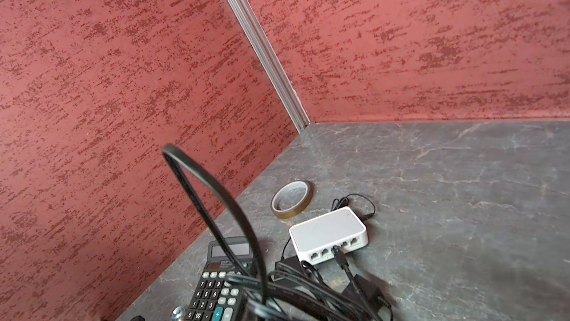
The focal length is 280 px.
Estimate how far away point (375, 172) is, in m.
0.52
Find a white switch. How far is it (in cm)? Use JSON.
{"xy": [328, 233], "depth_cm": 42.1}
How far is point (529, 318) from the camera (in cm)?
25.5
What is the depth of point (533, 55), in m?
0.39
